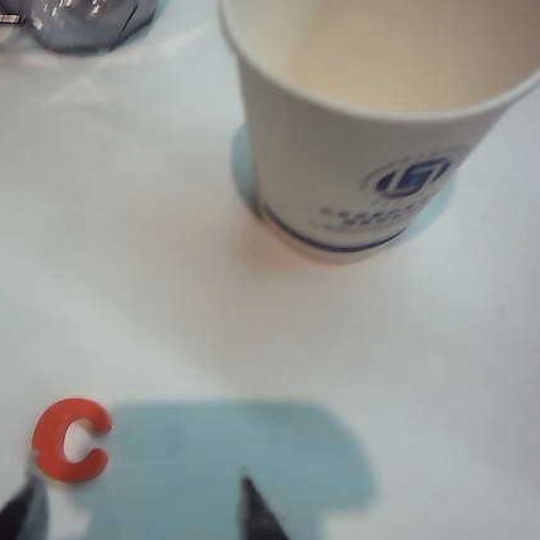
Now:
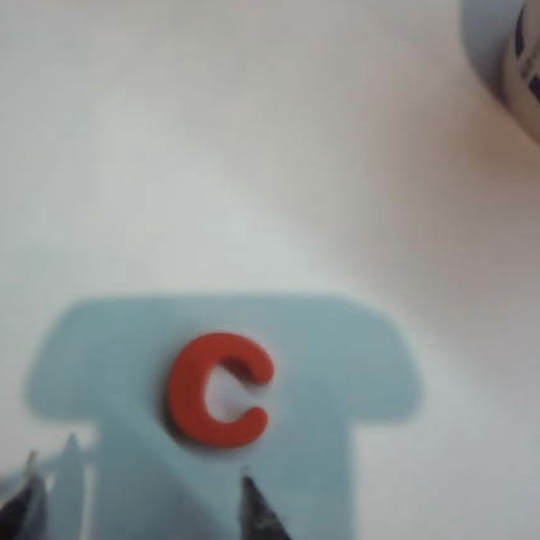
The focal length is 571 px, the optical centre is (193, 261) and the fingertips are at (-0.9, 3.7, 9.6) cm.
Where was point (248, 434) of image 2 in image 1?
[92, 469]
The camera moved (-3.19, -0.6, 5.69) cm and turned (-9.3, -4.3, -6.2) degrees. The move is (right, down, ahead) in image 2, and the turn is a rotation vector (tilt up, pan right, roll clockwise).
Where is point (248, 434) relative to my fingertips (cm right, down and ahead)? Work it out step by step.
Same point in image 1: (92, 469)
Lens distortion: small
Without the rotation = (92, 469) rotated by (9.3, 4.3, 6.2) degrees = (123, 358)
Disparity in x = 123 - 248 = -125 px
Pixels from centre = 123 - 193 = -70 px
Depth = (focal length · move right - pixels from centre · move ahead) / disparity = (571 · (-3.19) - (-70) · 5.69) / (-125) = (-1821.49 - (-398.3)) / (-125) = -1423.19 / (-125) = 11.4 cm
Right of the camera = (x - centre x) · depth / focal length = (248 - 193) · 11.4 / 571 = 1.1 cm
Down from the camera = (y - centre y) · depth / focal length = (434 - 261) · 11.4 / 571 = 3.5 cm
Offset = (right, down, depth) - fingertips = (1.1, 3.5, 11.4) - (-0.9, 3.7, 9.6) = (2.0, -0.2, 1.8) cm
Between the fingers? no
